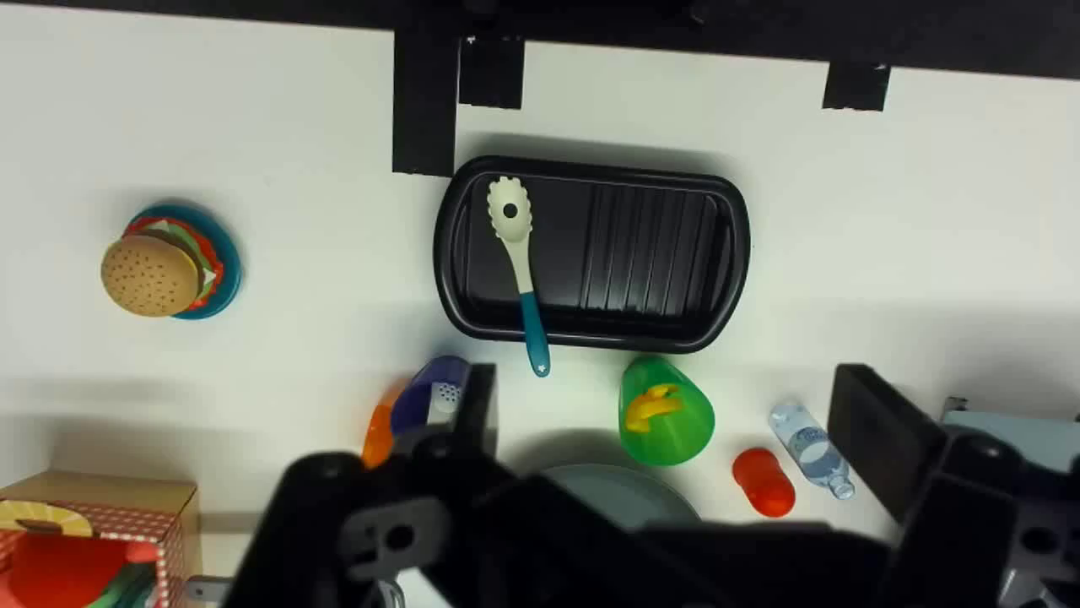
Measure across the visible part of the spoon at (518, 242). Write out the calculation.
Actual span ≈ 14.8 cm
Edge pixels: (500, 176), (549, 351)
Apparent span = √((549 − 500)² + (351 − 176)²) = 182 px
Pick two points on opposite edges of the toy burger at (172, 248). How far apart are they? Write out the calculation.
Actual span ≈ 9.3 cm
Edge pixels: (168, 316), (175, 204)
Apparent span = √((175 − 168)² + (316 − 204)²) = 112 px
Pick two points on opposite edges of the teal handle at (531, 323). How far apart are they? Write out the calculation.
Actual span ≈ 7.1 cm
Edge pixels: (525, 293), (543, 376)
Apparent span = √((543 − 525)² + (376 − 293)²) = 85 px
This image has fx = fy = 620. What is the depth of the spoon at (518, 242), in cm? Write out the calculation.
Depth = focal length × actual span ÷ apparent span = 620 × 14.8 ÷ 182 = 50.4 cm
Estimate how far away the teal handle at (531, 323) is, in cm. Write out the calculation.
Depth = focal length × actual span ÷ apparent span = 620 × 7.1 ÷ 85 = 51.8 cm
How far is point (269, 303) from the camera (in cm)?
54.0
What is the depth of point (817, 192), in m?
0.520
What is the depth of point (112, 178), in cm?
50.1
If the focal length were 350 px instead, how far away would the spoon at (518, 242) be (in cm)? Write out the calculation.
Depth = focal length × actual span ÷ apparent span = 350 × 14.8 ÷ 182 = 28.5 cm
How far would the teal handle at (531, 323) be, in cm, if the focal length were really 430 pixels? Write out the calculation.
Depth = focal length × actual span ÷ apparent span = 430 × 7.1 ÷ 85 = 35.9 cm
